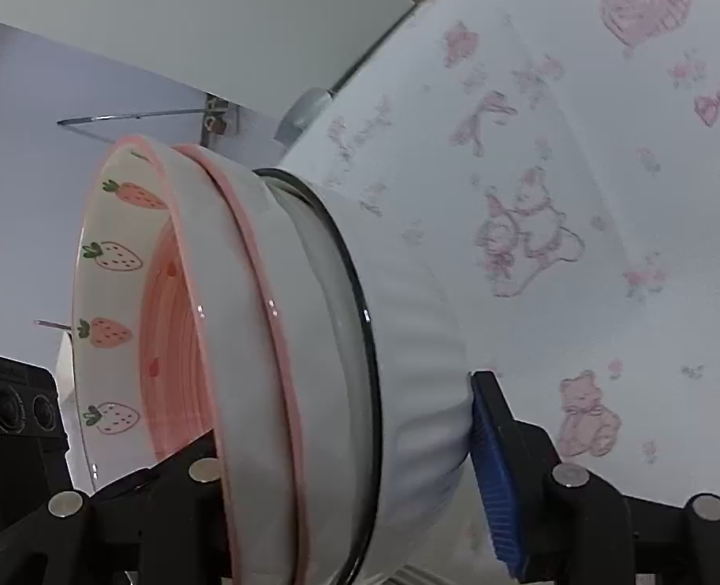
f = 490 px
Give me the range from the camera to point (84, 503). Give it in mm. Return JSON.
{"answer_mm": 70}

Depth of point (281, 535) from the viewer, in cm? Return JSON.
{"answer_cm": 7.4}

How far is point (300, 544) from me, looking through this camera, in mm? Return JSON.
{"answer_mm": 76}

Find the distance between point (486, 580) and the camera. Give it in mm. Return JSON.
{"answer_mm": 159}

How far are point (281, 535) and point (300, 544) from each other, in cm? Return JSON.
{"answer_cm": 0.5}

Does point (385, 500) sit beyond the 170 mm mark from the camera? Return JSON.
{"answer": false}

